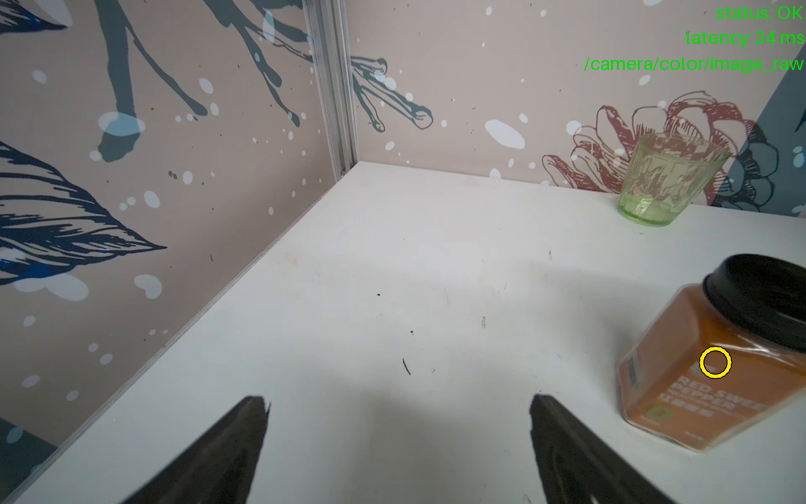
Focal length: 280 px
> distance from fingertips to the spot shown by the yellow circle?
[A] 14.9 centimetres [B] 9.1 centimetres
[A]
